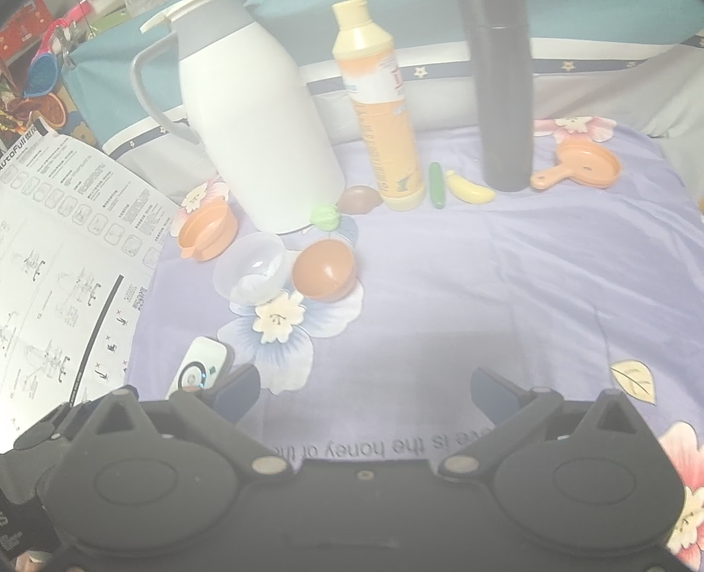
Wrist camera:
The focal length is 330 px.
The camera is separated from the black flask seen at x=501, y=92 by 25.4 cm.
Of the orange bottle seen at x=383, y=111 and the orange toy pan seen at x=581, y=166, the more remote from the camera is the orange toy pan.
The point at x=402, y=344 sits 28.4 cm from the camera.
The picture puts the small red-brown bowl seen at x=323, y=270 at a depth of 33.4 cm.
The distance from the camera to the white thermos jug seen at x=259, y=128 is 29.5 cm.
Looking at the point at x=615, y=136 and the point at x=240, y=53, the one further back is the point at x=615, y=136.
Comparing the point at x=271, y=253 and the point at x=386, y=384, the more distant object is the point at x=271, y=253.
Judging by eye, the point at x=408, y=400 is 25.5 cm from the camera.
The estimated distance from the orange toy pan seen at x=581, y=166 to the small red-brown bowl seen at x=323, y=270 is 34.9 cm.
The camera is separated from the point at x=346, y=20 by 20.6 cm.
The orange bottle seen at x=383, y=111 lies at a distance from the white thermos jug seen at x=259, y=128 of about 12.8 cm.
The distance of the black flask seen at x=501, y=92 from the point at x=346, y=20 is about 16.0 cm.
